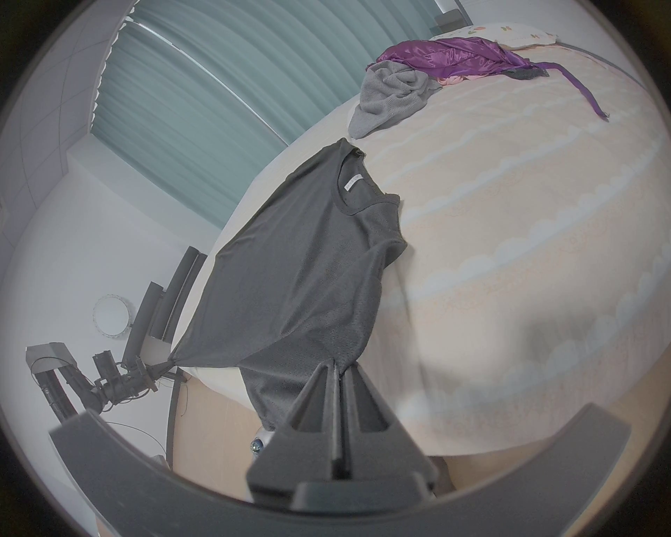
- measured depth of pixel 297,264: 226 mm
- d(pixel 282,163, pixel 441,339): 959 mm
- distance from camera to pixel 282,163: 804 mm
